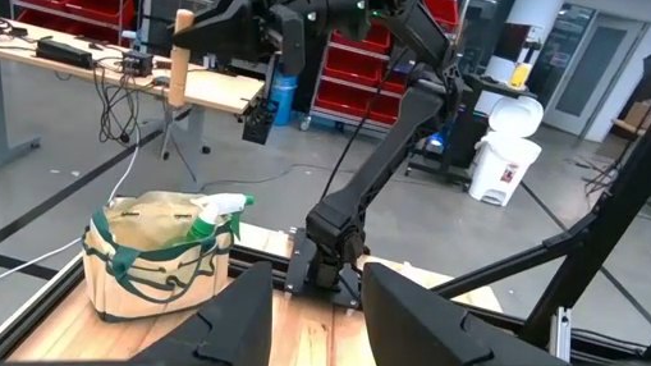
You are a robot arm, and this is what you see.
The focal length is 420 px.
### Euclidean distance, fingertips → the wooden handle?
14.1 inches.

